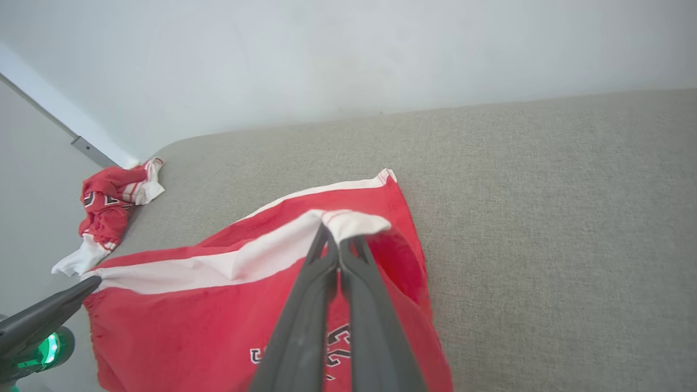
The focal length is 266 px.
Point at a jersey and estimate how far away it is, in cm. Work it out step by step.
Pixel: (112, 209)
Endpoints: (80, 194), (125, 231)
Size in pixels = sqrt((125 - 80)^2 + (231 - 194)^2) = 58 px
Actual size ≈ 9.7 cm
Depth = focal length * actual size / size in pixels = 266 * 9.7 / 58 = 44.5 cm
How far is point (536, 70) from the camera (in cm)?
41.7
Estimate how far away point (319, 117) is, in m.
0.632
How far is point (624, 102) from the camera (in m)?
0.290
